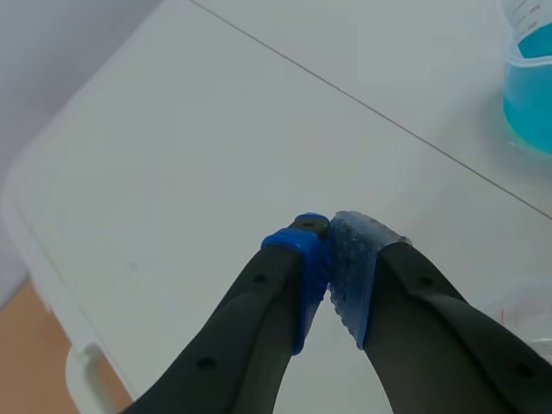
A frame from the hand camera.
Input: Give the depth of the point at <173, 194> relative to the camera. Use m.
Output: 0.344 meters
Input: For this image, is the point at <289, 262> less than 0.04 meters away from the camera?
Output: no
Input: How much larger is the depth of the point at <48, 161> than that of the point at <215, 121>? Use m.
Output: 0.057 meters
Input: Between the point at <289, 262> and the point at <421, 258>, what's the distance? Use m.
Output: 0.030 meters
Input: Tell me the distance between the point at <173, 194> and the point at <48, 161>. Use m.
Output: 0.152 meters
